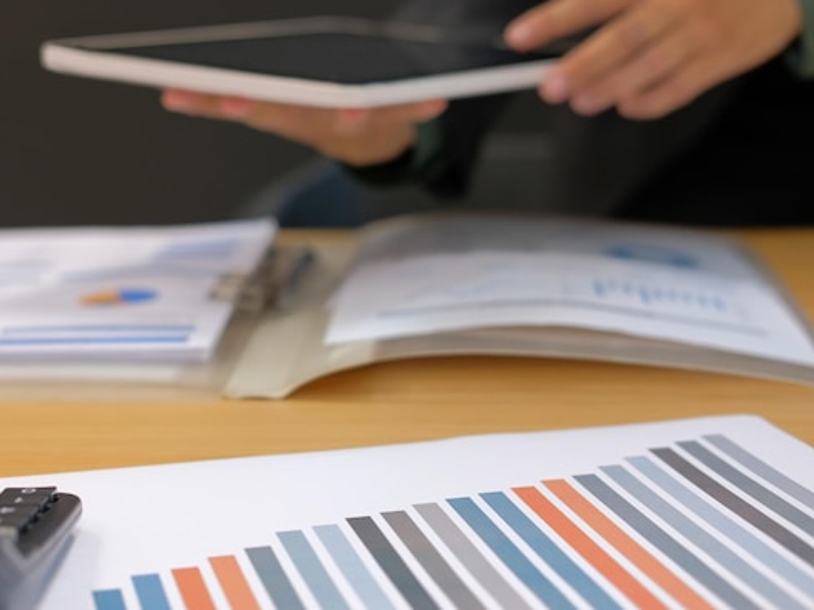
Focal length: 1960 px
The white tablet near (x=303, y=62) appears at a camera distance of 93.2 cm.
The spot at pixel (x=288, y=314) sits 96.5 cm from the camera.
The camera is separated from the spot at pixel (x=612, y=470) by 75.7 cm.
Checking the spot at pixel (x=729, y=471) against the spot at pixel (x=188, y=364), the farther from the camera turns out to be the spot at pixel (x=188, y=364).
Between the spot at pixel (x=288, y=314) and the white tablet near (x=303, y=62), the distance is 12.5 cm.
